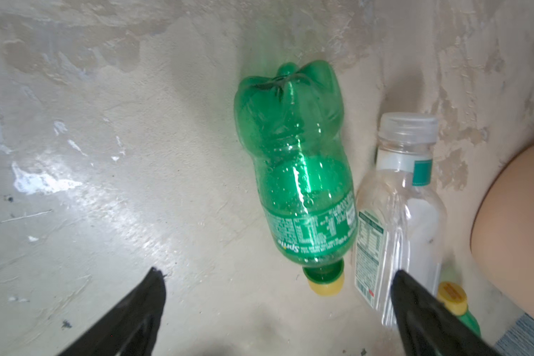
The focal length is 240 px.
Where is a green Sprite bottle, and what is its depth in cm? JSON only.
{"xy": [289, 106], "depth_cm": 11.8}
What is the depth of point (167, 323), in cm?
19.1
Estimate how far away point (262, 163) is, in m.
0.133
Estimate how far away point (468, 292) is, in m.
0.374
